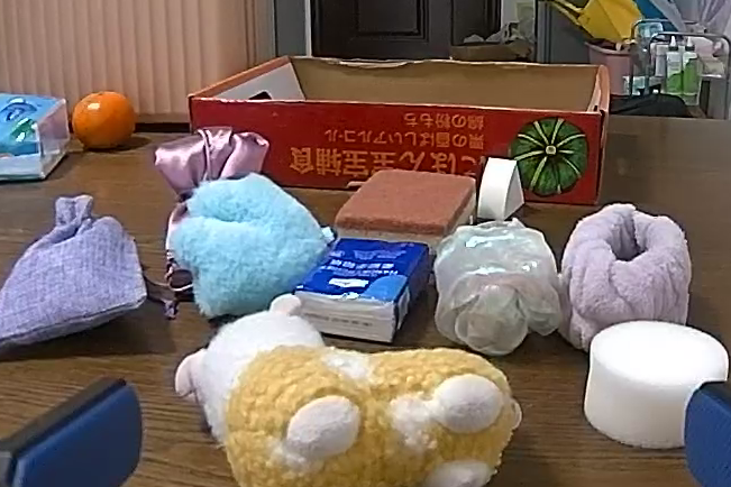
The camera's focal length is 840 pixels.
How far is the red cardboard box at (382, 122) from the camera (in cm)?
65.0
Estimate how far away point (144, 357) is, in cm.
39.2
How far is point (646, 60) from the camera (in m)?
2.346
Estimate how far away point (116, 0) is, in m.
0.800
